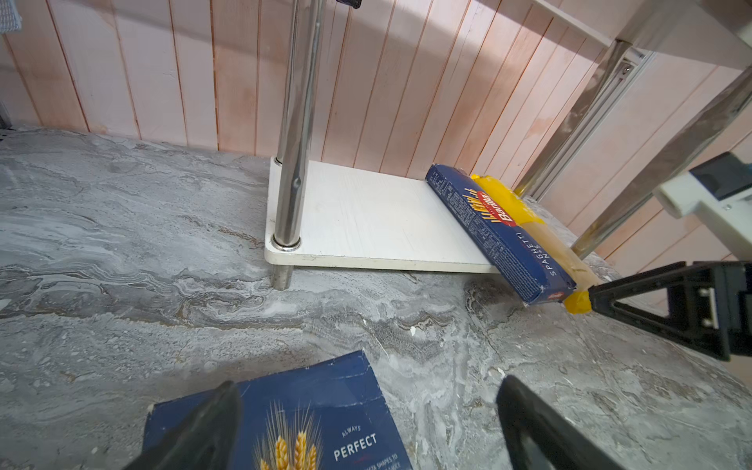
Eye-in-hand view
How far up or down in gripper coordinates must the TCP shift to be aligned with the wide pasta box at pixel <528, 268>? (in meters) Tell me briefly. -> Move the gripper 0.077m down.
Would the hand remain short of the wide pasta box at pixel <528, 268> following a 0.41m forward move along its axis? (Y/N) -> N.
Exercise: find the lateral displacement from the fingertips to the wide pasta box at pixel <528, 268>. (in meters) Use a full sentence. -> Laterally, the wide pasta box at pixel <528, 268> lies away from the gripper tips by 0.193m to the right.
